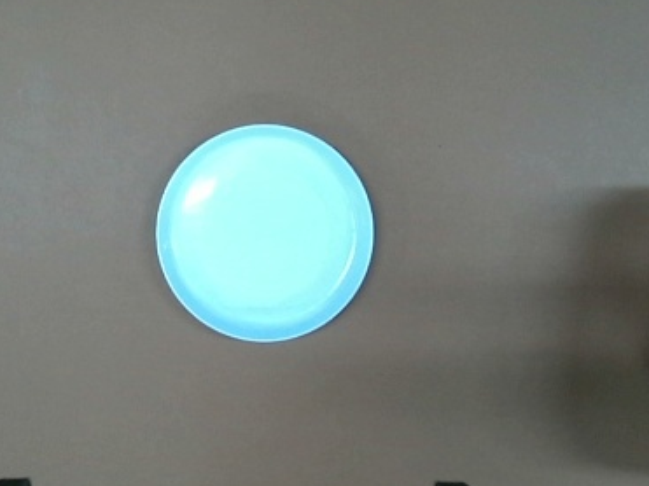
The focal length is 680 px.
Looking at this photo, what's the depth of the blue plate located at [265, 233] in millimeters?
592

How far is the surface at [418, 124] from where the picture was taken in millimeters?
606

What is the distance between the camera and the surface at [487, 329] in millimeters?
617

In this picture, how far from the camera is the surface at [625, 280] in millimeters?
625

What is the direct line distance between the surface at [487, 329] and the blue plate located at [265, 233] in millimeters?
217

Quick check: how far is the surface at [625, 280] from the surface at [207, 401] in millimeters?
390

